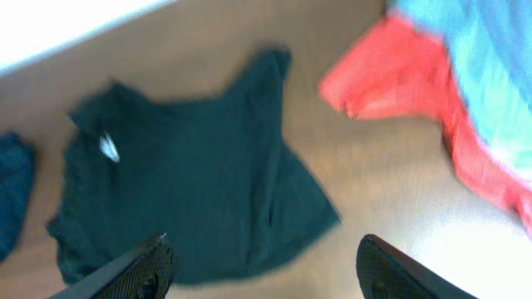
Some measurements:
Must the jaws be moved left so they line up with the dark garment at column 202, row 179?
yes
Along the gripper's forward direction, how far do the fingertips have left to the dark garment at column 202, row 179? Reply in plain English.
33.7 cm.
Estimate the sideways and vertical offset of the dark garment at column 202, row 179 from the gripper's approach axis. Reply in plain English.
The gripper should go 11.0 cm left and 17.6 cm down.
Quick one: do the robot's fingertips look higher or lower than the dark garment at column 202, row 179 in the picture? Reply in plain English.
The robot's fingertips are lower in the picture.
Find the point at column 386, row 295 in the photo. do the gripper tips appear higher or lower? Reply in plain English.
The gripper tips are higher in the photo.
